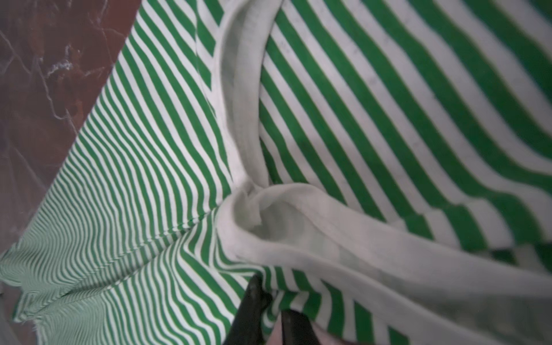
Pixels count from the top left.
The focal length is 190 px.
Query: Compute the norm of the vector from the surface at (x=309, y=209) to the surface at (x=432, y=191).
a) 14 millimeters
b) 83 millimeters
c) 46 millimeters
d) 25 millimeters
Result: c) 46 millimeters
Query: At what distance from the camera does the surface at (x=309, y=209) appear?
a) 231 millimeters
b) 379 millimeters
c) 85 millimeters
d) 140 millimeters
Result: c) 85 millimeters
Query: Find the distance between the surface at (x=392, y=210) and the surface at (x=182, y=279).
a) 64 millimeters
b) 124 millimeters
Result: b) 124 millimeters
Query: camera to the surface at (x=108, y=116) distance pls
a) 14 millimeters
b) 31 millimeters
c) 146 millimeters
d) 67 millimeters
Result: c) 146 millimeters
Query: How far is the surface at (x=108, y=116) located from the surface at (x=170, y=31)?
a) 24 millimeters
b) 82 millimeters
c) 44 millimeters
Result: b) 82 millimeters
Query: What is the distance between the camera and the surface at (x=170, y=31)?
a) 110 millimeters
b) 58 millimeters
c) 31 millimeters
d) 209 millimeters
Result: a) 110 millimeters
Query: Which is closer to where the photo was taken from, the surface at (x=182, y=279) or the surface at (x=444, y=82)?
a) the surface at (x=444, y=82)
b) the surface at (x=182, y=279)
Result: a) the surface at (x=444, y=82)
